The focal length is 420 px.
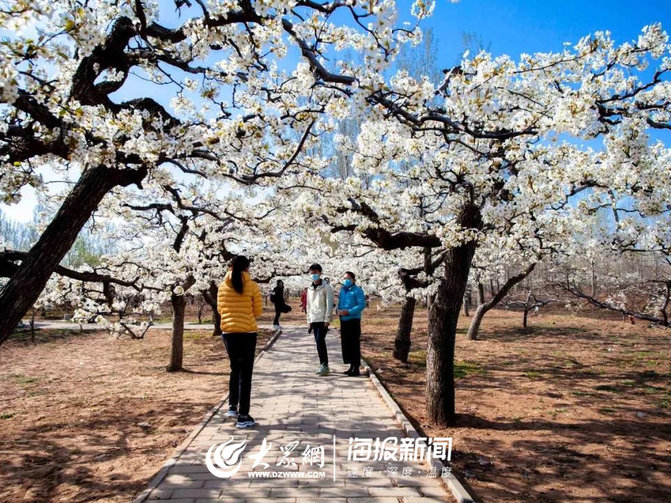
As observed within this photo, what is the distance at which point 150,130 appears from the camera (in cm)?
439

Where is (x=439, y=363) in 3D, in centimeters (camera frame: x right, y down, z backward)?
(152, 165, -615)

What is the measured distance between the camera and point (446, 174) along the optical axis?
7570 millimetres

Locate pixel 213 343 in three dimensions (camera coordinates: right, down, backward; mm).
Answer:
(-4405, 3318, -15046)

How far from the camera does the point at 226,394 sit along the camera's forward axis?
22.2ft

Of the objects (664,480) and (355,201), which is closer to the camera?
(664,480)

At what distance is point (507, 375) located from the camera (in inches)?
390

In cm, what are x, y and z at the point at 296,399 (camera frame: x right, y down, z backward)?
(-61, 230, -648)

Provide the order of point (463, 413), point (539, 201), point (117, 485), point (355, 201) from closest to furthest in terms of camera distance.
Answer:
point (117, 485) → point (539, 201) → point (463, 413) → point (355, 201)

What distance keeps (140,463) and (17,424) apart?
327 cm

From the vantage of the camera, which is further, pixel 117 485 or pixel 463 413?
pixel 463 413

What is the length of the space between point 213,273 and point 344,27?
9.24 metres

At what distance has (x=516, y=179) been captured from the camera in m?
5.76

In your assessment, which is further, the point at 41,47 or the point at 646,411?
the point at 646,411

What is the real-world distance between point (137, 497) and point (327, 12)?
435 centimetres

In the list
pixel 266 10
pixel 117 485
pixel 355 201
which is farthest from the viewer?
pixel 355 201

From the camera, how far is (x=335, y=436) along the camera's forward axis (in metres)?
4.83

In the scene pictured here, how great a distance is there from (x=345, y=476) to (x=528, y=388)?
6130mm

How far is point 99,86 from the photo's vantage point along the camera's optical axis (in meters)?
4.66

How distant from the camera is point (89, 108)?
166 inches

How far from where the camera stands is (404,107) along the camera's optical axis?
3.99 metres

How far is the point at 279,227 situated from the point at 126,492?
7.13m

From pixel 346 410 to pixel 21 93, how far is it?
5168mm
